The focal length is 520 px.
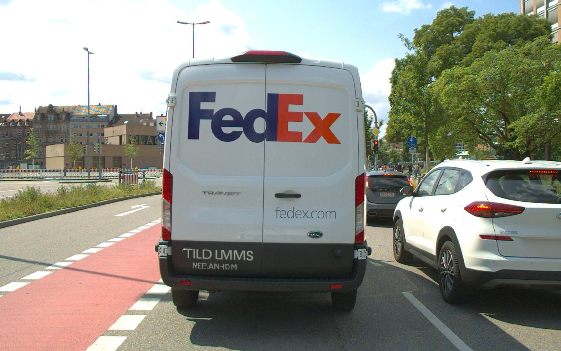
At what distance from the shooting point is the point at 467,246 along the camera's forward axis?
226 inches

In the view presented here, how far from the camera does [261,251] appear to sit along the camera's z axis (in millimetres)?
4713

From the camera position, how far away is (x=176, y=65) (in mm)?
4838

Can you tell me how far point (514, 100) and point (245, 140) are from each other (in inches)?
1121

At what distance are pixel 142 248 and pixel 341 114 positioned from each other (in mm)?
6150

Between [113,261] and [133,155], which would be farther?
[133,155]

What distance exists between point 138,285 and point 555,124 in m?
27.3

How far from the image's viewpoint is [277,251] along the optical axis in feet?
15.4

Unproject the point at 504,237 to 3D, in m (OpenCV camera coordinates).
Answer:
(2.33, 0.61, 5.41)

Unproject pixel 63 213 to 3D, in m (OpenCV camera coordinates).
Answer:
(-6.54, 1.08, 15.72)

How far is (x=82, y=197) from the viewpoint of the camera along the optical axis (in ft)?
60.4

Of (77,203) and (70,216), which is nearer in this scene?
(70,216)

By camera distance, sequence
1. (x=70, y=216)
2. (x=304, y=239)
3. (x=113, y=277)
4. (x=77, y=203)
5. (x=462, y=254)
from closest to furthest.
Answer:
(x=304, y=239) < (x=462, y=254) < (x=113, y=277) < (x=70, y=216) < (x=77, y=203)

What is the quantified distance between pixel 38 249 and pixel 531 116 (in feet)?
85.7

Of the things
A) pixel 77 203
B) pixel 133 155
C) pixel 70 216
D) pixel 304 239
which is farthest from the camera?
pixel 133 155

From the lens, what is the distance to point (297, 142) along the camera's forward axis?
189 inches

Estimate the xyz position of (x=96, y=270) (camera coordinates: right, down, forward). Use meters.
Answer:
(-2.74, 1.34, 7.77)

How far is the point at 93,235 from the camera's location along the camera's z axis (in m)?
11.4

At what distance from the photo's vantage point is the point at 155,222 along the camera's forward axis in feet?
47.2

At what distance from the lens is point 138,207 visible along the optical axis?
19.1 metres

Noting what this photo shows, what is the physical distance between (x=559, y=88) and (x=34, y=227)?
16773 millimetres

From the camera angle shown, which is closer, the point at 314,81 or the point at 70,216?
the point at 314,81

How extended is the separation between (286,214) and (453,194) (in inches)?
112
